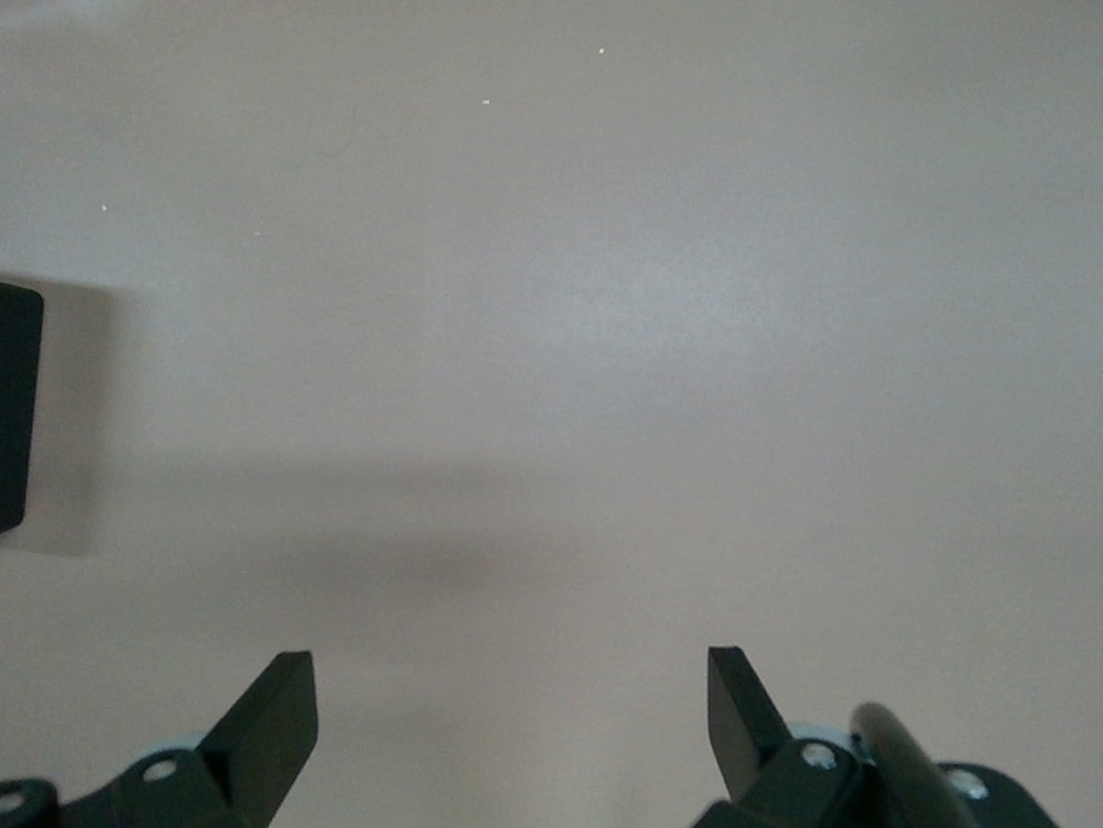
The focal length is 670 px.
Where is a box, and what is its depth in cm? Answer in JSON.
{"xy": [14, 407], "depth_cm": 58.4}
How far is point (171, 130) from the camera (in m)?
0.60
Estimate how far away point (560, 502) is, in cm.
62.8
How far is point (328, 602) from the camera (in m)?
0.63
